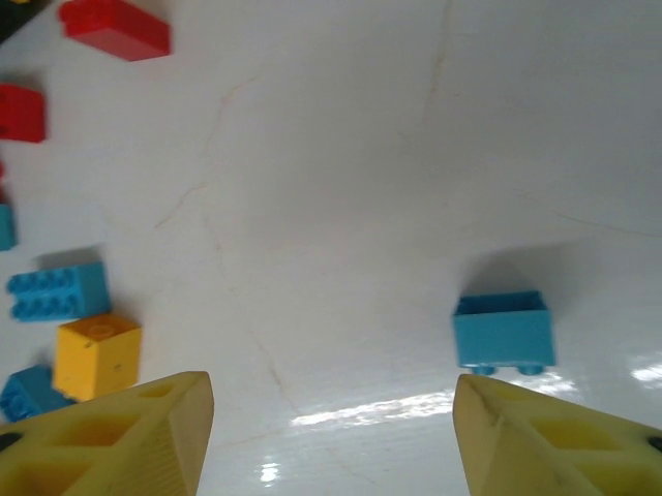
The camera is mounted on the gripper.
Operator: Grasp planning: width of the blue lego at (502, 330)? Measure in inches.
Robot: ~1.2 in.
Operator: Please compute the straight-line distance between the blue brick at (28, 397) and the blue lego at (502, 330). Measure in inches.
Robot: ~11.3 in.
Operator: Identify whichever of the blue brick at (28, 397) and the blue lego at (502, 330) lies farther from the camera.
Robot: The blue brick.
